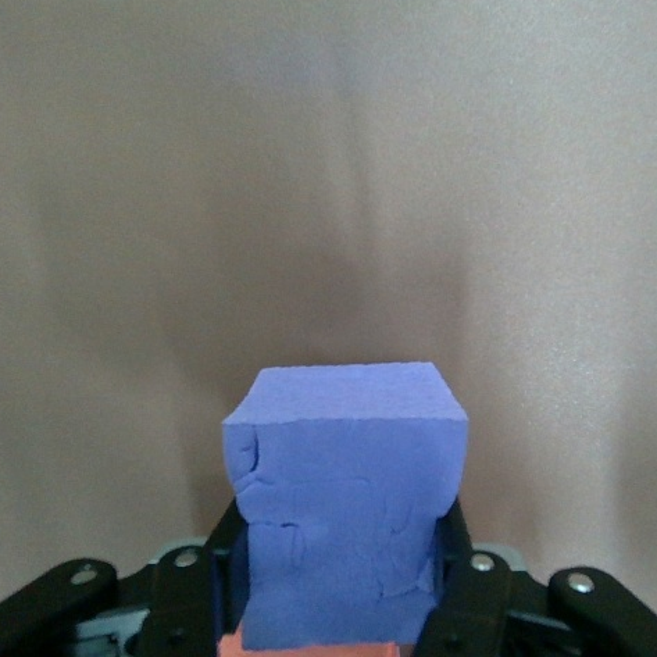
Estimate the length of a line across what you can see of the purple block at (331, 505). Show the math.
True size ≈ 5.3 cm
Endpoints: (240, 509), (453, 500)
Apparent size = √((453 - 240)² + (509 - 500)²) = 213 px
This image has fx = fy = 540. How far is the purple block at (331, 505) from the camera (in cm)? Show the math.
Depth = focal length × true size / apparent size = 540 × 5.3 / 213 = 13.4 cm
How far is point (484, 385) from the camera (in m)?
0.190
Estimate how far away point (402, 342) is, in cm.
18.8
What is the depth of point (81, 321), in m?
0.194
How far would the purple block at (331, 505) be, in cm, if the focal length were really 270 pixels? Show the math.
Depth = focal length × true size / apparent size = 270 × 5.3 / 213 = 6.7 cm
